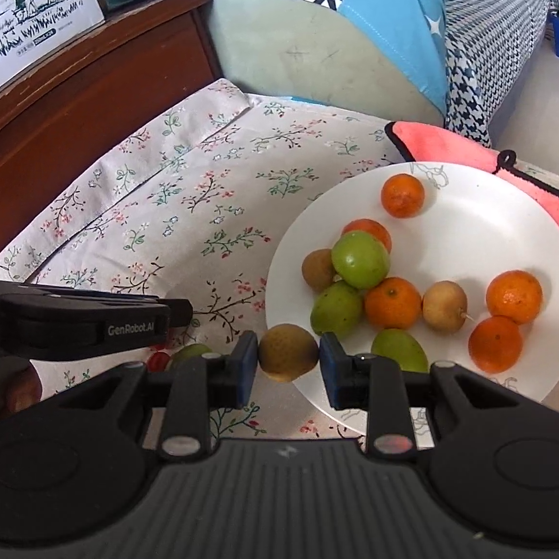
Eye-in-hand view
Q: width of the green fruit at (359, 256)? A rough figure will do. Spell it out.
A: Three centimetres.
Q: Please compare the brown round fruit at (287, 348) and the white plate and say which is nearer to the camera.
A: The brown round fruit.
